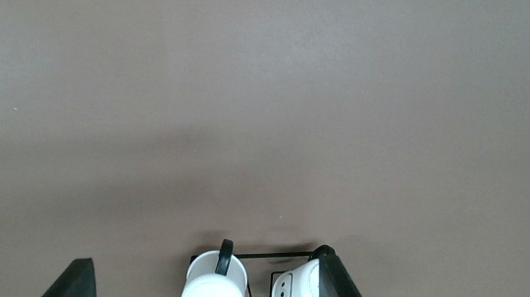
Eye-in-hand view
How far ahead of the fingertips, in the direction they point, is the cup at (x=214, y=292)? Approx. 318 millimeters.
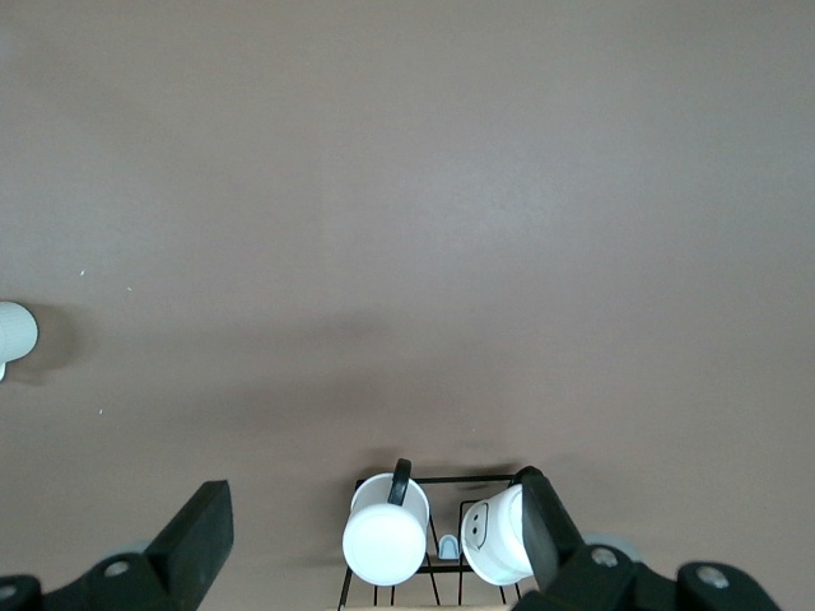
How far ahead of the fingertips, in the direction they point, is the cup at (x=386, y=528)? Approx. 317 millimeters.
